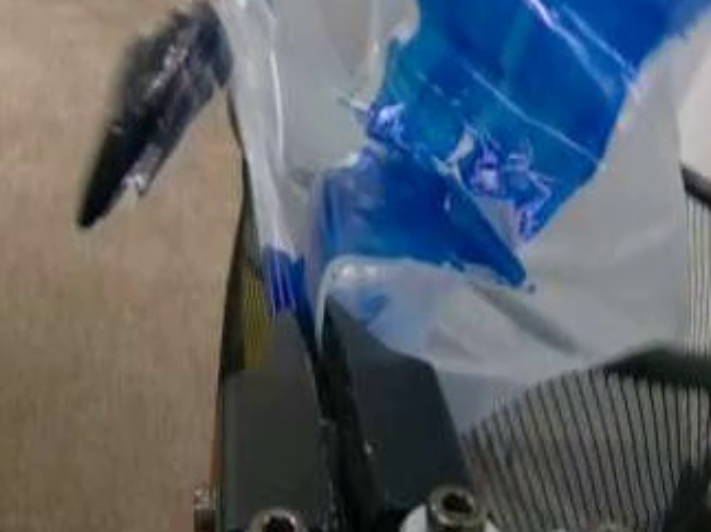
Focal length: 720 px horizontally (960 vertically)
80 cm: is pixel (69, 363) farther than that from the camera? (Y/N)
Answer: N
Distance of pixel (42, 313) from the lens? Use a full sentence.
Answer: Pixel (42, 313) sits 61 cm from the camera.
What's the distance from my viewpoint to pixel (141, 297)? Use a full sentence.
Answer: From where the picture was taken, pixel (141, 297) is about 67 cm away.
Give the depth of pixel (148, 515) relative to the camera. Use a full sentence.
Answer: The camera sees pixel (148, 515) at a depth of 47 cm.
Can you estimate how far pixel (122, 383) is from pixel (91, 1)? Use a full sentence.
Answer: distance from pixel (91, 1) to pixel (122, 383) is roughly 102 cm
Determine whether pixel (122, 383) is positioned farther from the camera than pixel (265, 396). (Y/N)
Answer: Y
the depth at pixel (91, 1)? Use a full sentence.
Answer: Pixel (91, 1) lies at roughly 141 cm from the camera.
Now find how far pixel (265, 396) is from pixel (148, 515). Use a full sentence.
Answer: Pixel (148, 515) and pixel (265, 396) are 40 cm apart.
